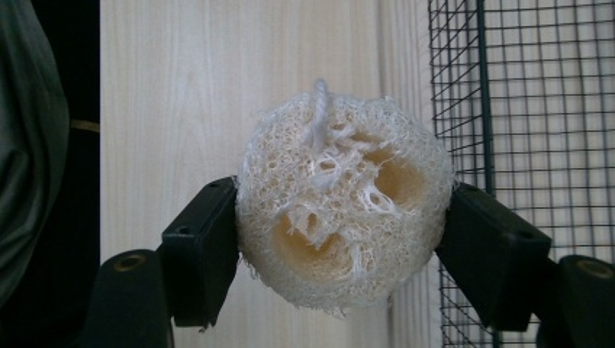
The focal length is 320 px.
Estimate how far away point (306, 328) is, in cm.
22.3
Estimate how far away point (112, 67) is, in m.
0.237
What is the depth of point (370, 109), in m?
0.067
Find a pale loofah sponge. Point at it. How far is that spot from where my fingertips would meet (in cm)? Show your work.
Where the fingertips would meet: pixel (331, 192), depth ≈ 11.2 cm
Pale loofah sponge: pixel (344, 177), depth ≈ 7.1 cm
Forward = object depth - fingertip depth = 7.1 - 11.2 = -4.1 cm
Right of the fingertips ≈ 0.0 cm
Down from the fingertips ≈ -0.6 cm
Distance = sqrt(forward^2 + right^2 + down^2) = sqrt((-4.1)^2 + 0.0^2 + (-0.6)^2) = 4.1 cm
